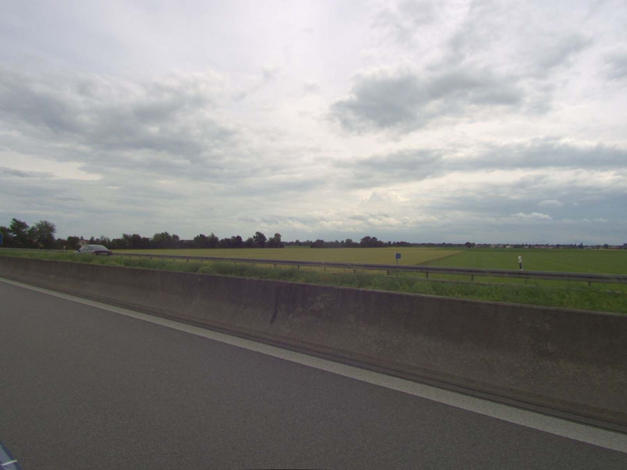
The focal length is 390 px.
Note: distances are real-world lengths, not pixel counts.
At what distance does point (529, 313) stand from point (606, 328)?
0.58 meters

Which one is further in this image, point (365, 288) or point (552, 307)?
point (365, 288)

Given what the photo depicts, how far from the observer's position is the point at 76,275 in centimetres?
1091

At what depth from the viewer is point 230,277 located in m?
7.32

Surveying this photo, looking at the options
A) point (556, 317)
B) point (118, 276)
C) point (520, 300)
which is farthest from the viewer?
point (118, 276)

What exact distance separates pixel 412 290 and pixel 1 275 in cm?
1812

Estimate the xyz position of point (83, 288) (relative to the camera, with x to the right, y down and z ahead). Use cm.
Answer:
(-623, 141, 1019)

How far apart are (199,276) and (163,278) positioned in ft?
3.79

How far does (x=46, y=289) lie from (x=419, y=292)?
454 inches

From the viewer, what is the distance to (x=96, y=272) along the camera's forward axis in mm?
10077

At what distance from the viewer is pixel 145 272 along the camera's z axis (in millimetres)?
8488

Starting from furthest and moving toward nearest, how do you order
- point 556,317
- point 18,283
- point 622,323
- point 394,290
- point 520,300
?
point 18,283
point 394,290
point 520,300
point 556,317
point 622,323

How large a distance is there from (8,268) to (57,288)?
6.87 metres

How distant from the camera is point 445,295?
4.78 m

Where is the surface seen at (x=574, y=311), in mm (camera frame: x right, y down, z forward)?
(2335, 664, 3675)

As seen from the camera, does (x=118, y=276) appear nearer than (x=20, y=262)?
Yes

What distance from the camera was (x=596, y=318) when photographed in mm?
3554

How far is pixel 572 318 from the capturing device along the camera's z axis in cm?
366

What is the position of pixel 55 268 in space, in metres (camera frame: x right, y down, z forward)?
(-8.40, 1.05, 12.17)

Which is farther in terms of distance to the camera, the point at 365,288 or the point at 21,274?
the point at 21,274

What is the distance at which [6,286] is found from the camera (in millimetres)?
12280

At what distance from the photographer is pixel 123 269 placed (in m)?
9.17

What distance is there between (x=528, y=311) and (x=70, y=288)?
11.3 m
